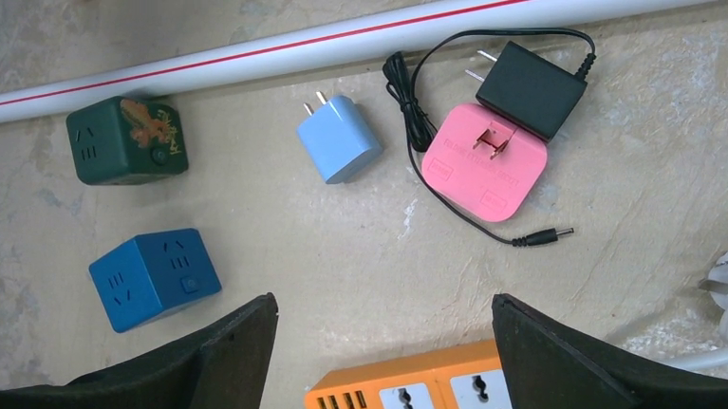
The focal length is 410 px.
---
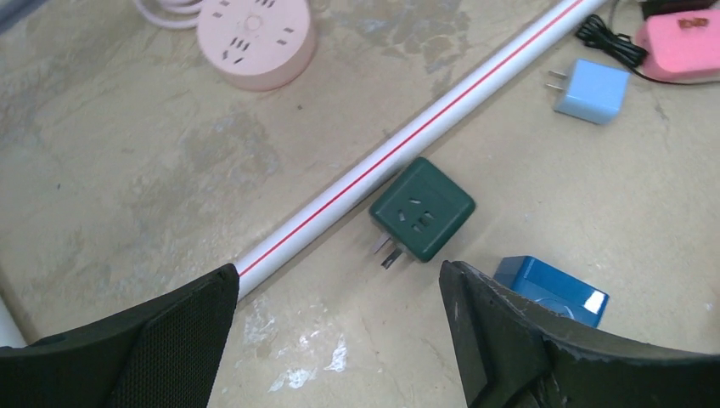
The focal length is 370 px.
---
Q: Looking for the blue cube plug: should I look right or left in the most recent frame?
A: Right
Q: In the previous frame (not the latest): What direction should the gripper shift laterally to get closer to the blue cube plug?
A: Left
